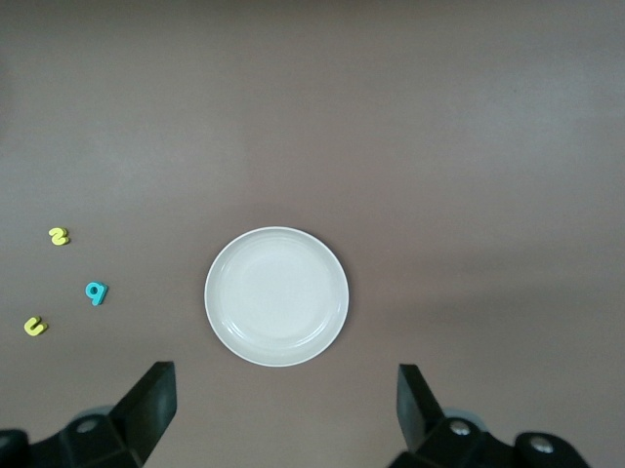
Question: The beige plate at pixel (277, 294) is how far from the camera? Answer in a sentence.
Answer: I'd say 0.540 meters.

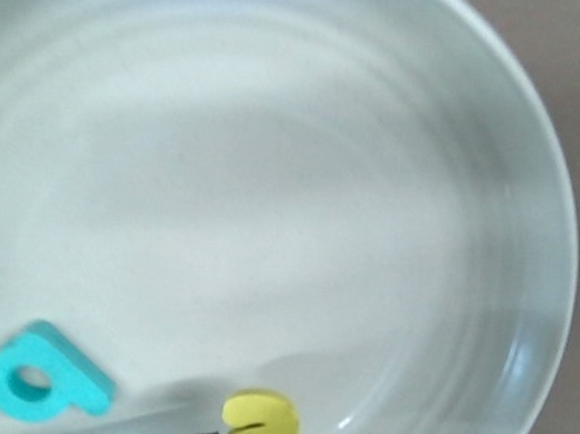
Question: The beige plate at pixel (448, 84) is how far from the camera? Answer in a sentence.
Answer: I'd say 0.159 meters.

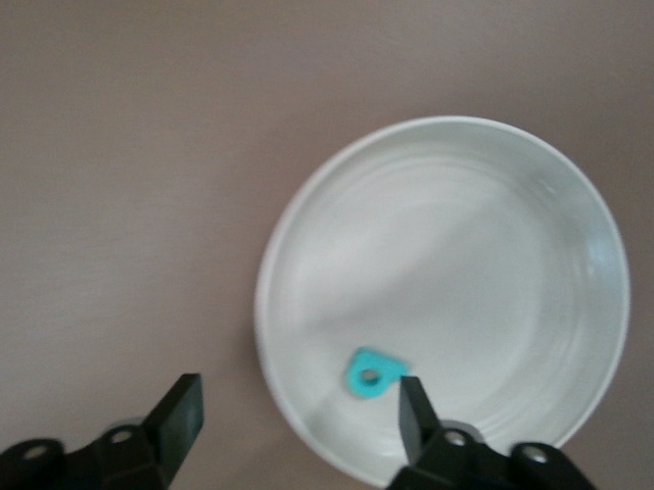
Question: The beige plate at pixel (489, 235) is how far from the camera? Answer in a sentence.
Answer: I'd say 0.223 meters.

